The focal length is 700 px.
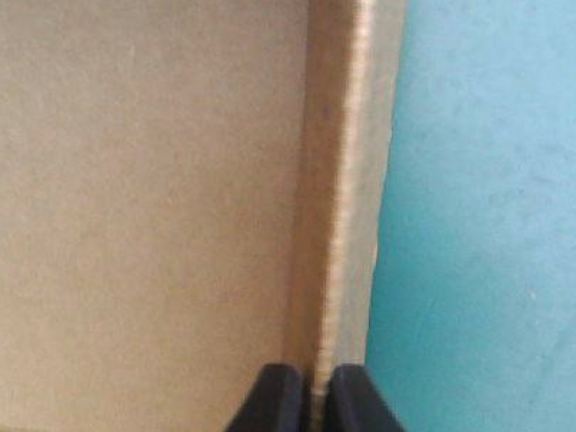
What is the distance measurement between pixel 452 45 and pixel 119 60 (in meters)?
0.101

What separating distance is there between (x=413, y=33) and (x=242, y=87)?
5.8 cm

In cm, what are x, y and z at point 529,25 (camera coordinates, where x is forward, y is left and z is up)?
(21.6, -7.4, 5.8)

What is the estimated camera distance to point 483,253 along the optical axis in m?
0.221

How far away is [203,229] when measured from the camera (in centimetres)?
21.5

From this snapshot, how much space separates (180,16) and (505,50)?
98mm

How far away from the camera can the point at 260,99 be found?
0.207m

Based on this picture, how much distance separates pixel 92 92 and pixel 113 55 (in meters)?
0.013

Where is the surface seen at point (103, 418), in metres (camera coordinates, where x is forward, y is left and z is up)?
(0.230, 0.060, -0.066)

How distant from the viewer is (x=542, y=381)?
219 millimetres

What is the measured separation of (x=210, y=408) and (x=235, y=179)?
0.241 ft

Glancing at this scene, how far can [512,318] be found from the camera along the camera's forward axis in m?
0.220

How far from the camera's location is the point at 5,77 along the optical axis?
0.219m

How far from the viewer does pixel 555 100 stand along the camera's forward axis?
0.707 feet

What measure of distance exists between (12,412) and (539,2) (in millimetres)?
213

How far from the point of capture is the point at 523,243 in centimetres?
21.9

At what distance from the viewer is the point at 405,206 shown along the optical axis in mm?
224

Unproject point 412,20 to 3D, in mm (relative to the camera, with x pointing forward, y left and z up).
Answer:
(221, -39, 61)
